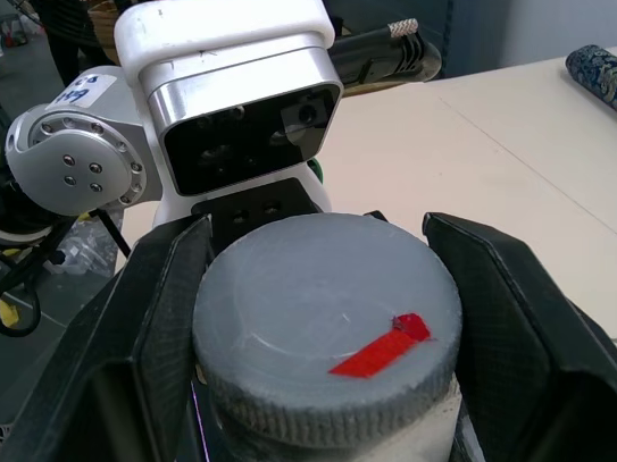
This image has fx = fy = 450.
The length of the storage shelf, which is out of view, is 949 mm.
If I'm looking through this camera, how far away is the surface at (56, 137) (inches)?

7.4 inches

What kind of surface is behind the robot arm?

There is a pale, cream-coloured tabletop behind it.

Range to the grey ribbed lid @ (326, 316) (inches)?

2.9 inches

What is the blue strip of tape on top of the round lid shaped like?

The strip on the lid is red, not blue, and it is a narrow, roughly straight piece with a ragged end.

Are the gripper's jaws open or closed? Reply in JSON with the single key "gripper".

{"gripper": "open"}

need distance the surface at (409, 279) to the grey ribbed lid @ (326, 316)
(in inches)

0.7 inches

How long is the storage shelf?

949 mm

